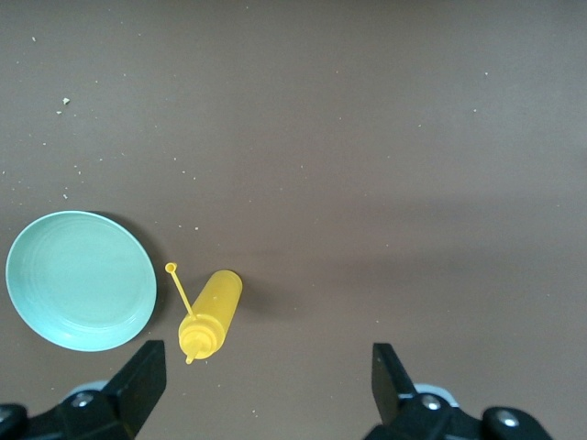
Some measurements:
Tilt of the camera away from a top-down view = 11°
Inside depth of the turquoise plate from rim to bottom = 2 cm
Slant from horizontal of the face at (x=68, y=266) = 3°
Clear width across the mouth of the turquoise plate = 19 cm
